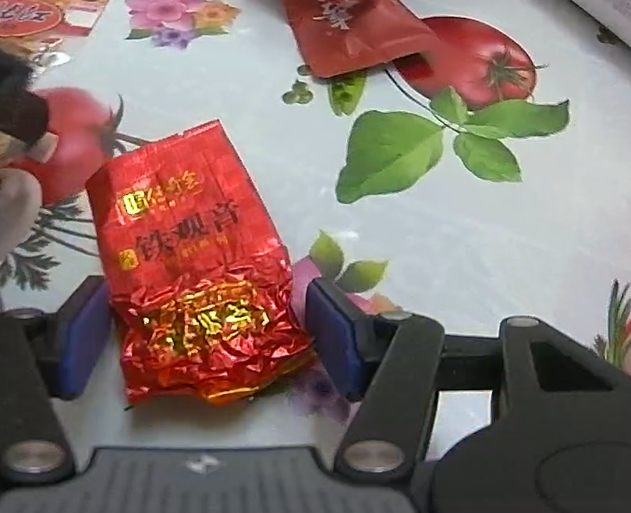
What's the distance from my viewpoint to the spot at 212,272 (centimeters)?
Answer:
14.5 cm.
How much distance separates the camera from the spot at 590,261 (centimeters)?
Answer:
19.0 cm.
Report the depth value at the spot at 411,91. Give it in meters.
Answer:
0.231 m.
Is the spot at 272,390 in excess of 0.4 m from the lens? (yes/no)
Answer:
No.
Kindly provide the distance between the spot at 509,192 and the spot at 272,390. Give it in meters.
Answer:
0.111 m.
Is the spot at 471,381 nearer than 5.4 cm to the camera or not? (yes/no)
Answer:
No.
